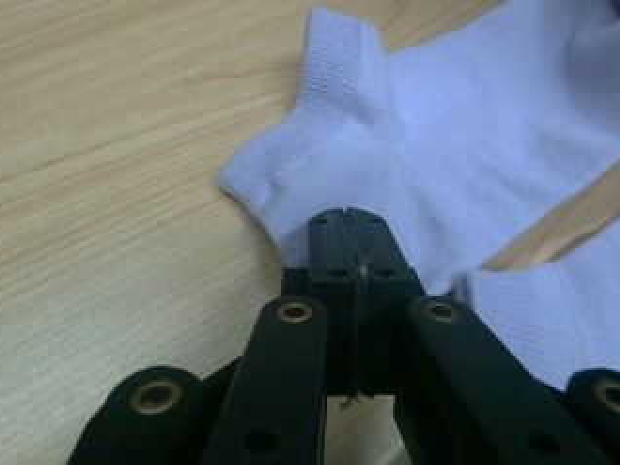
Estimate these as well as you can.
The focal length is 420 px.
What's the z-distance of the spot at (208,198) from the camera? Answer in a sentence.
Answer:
The camera sees the spot at (208,198) at a depth of 4.8in.
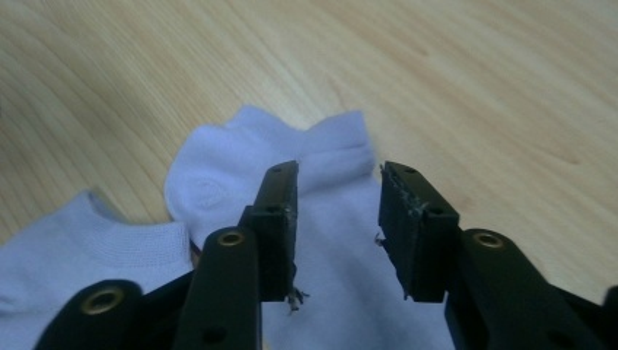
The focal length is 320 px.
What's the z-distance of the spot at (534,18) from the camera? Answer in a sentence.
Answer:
The camera sees the spot at (534,18) at a depth of 8.1in.
